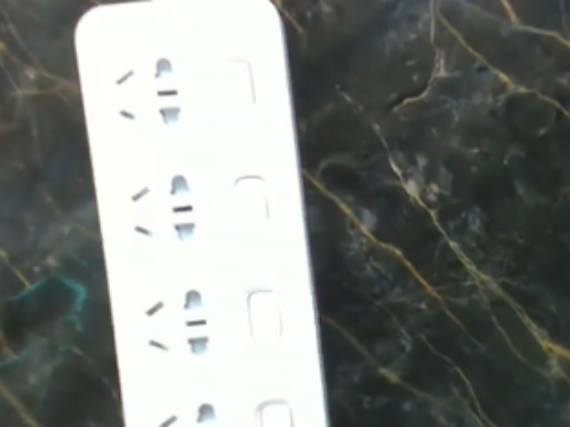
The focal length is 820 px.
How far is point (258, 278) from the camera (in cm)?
29.0
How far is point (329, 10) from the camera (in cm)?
31.0
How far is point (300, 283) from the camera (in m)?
0.291
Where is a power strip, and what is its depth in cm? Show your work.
Position in the image: (179, 52)
Edge pixels: (105, 256), (305, 234)
Size in the image = sqrt((305 - 105)**2 + (256 - 234)**2) = 201 px
Actual size ~ 7.0 cm
Depth = focal length * actual size / size in the image = 820 * 7.0 / 201 = 28.6 cm
